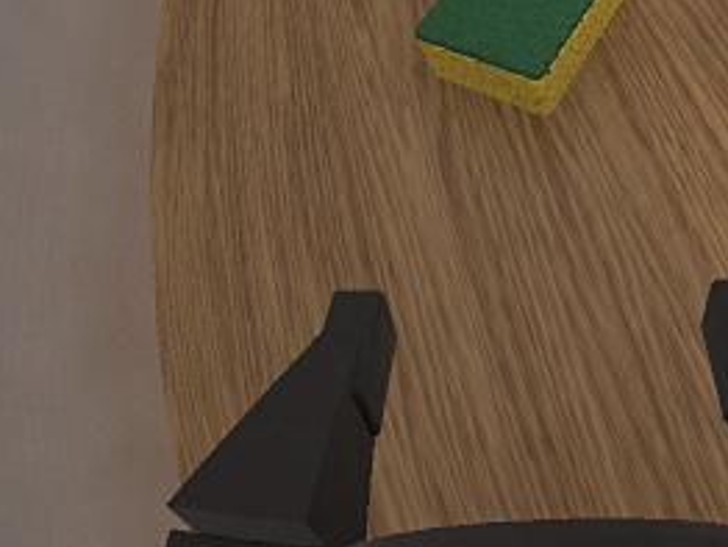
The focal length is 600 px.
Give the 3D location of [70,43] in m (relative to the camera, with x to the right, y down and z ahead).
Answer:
(-0.285, -0.201, 0.489)

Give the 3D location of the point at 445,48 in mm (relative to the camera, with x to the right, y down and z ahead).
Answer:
(36, -110, 277)

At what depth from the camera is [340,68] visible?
34.5 cm

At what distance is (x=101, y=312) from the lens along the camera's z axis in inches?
17.73

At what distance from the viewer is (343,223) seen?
309mm

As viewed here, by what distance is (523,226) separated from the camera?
0.885ft

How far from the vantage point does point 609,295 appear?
0.801 ft

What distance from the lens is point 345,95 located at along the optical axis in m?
0.34

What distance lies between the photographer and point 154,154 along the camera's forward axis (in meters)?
0.39

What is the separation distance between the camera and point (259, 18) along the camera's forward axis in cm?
39.0
